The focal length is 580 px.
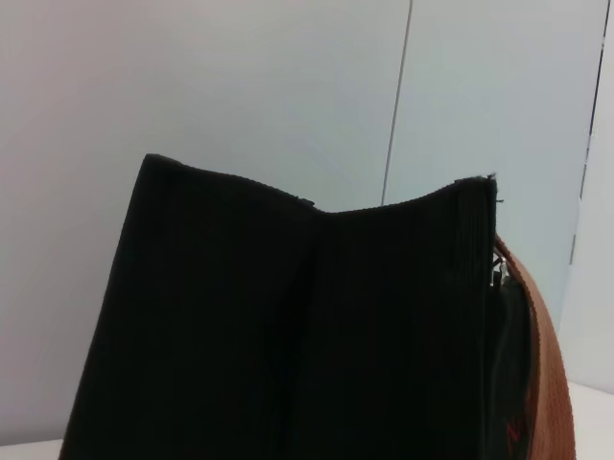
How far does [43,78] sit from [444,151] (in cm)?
43.9

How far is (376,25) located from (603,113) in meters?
0.42

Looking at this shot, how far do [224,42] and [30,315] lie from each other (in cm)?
27.6

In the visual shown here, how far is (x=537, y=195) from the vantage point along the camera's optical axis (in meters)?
0.80

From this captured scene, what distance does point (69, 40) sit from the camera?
0.44 meters

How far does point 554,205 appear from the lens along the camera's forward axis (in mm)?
829

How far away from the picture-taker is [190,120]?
0.50 m

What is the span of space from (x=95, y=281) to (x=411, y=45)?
1.341 feet

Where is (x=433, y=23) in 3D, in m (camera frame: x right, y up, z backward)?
(0.146, 0.232, -0.651)

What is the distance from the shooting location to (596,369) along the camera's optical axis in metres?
0.82

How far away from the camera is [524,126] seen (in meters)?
0.77

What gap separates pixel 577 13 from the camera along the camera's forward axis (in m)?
0.80

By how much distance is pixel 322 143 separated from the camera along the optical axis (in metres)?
0.59

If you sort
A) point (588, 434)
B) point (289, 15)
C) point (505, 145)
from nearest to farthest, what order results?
point (289, 15), point (588, 434), point (505, 145)

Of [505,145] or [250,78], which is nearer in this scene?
[250,78]

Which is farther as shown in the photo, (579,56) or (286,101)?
(579,56)

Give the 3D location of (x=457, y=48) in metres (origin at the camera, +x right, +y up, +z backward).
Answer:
(0.180, 0.213, -0.679)

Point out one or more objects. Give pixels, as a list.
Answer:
- strap [547, 384]
